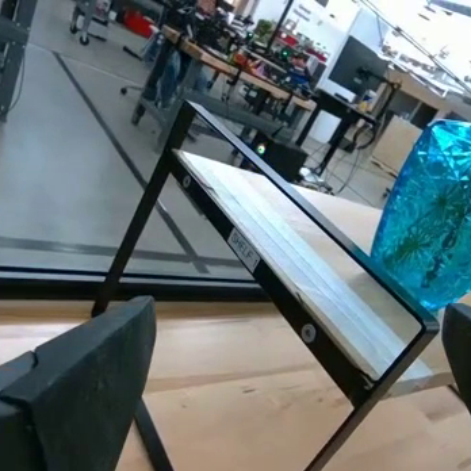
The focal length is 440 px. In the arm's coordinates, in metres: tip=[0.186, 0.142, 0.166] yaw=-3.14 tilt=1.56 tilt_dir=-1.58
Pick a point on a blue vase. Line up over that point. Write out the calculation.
Blue vase: pixel (467, 215)
Going straight down, the gripper lands: below the picture
Error right in the picture ≈ 0.084 m
Error up in the picture ≈ 0.117 m
Picture right, in the arm's axes = (cos(yaw), sin(yaw)) = (cos(-3.14), sin(-3.14)) = (-1.000, -0.002)
Picture up, in the arm's axes = (-sin(yaw), cos(yaw)) = (0.002, -1.000)
Move = error right * picture right + error up * picture up = 0.084 * (-1.000, -0.002) + 0.117 * (0.002, -1.000) = (-0.084, -0.117) m
New position = tip + move = (0.186, 0.142) + (-0.084, -0.117) = (0.102, 0.025) m
Length of the move = sqrt((-0.084)^2 + (-0.117)^2) = 0.144 m
Already lined up (within 0.02 m)? 0.144 >= 0.02, so no
